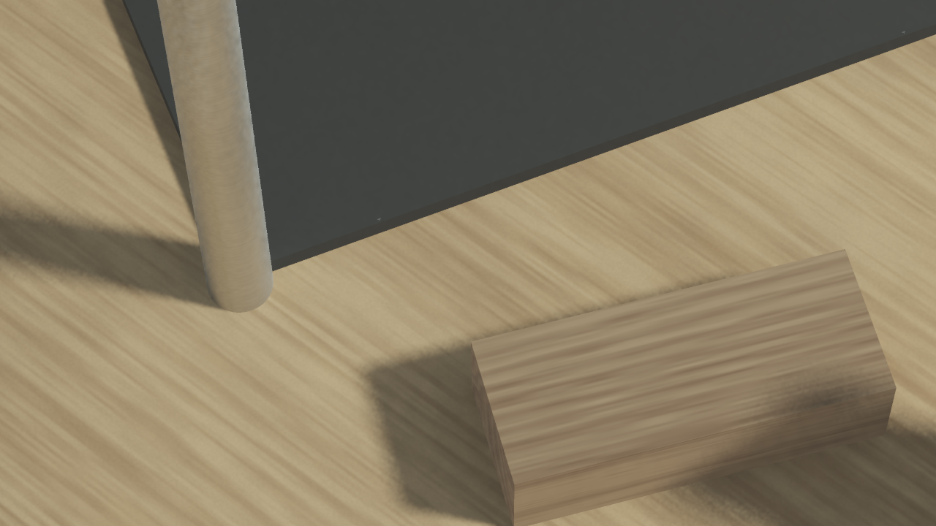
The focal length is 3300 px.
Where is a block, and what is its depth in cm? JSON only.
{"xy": [681, 388], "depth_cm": 79.7}
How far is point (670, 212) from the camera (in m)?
0.850
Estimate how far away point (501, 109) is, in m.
0.858
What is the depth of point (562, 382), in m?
0.798
